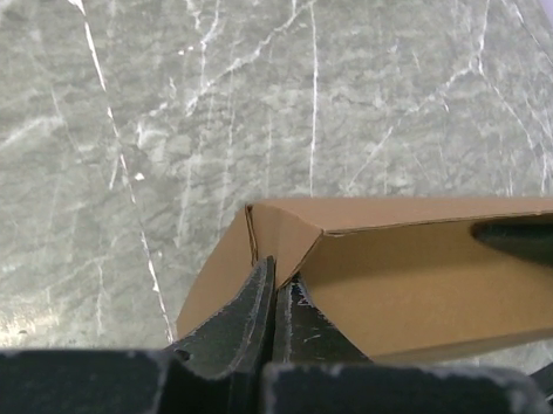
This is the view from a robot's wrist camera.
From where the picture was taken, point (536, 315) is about one hundred ninety-six millimetres away.
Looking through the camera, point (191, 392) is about forty-two millimetres away.
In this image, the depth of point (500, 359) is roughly four hundred one millimetres.
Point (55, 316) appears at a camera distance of two hundred ninety-nine millimetres.
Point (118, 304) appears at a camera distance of three hundred thirteen millimetres.
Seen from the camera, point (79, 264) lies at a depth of three hundred fourteen millimetres.
